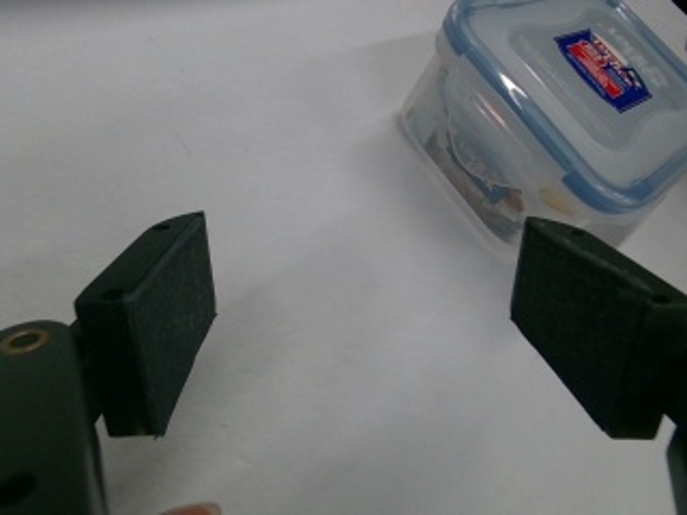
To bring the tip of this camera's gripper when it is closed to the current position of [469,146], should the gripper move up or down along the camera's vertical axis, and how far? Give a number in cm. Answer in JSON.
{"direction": "up", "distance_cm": 3.6}

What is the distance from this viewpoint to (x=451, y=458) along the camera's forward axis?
137 millimetres

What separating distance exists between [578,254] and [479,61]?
0.286ft

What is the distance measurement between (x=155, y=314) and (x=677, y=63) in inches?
9.44

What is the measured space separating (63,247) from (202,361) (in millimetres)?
48

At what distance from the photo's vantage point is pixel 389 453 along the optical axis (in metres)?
0.130

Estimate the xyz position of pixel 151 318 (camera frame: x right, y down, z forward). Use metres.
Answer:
(-0.031, 0.010, 0.074)

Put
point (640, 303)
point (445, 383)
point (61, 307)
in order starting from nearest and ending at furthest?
point (640, 303) < point (61, 307) < point (445, 383)

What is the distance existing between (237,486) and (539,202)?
127 millimetres

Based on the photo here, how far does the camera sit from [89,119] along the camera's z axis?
0.142 m

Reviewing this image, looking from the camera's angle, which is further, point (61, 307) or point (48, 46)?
point (48, 46)

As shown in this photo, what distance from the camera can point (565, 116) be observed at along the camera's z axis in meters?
0.151

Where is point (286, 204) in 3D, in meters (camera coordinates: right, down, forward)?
(-0.019, -0.018, 0.156)

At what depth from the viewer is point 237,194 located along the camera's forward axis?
0.495ft

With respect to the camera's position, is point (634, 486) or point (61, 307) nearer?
point (61, 307)

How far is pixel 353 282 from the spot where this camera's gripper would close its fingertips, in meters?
0.046

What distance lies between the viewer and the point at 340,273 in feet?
0.499

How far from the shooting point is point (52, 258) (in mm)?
120

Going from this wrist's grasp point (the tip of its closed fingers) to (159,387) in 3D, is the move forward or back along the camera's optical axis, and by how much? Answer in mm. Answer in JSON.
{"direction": "back", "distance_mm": 31}

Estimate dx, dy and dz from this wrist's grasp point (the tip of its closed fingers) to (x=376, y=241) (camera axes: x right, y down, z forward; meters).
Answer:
(0.009, -0.001, 0.056)

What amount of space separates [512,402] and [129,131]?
0.497 ft

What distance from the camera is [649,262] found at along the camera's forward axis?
0.727ft

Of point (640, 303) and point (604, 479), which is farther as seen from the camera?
point (604, 479)

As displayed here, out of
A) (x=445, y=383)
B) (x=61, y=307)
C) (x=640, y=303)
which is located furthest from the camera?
(x=445, y=383)

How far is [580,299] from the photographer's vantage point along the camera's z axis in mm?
87

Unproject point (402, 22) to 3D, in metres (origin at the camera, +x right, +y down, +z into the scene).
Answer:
(0.030, -0.118, 0.234)
